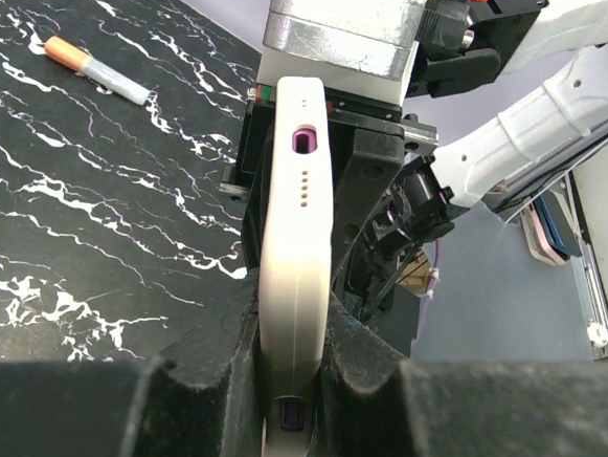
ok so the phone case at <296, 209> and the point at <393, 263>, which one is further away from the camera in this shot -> point at <393, 263>
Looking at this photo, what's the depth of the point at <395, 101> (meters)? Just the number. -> 0.183
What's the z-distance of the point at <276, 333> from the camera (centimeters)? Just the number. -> 8.4
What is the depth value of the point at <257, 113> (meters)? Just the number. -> 0.172
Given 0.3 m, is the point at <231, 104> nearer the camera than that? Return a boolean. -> false
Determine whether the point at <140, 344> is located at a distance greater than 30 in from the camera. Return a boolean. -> false
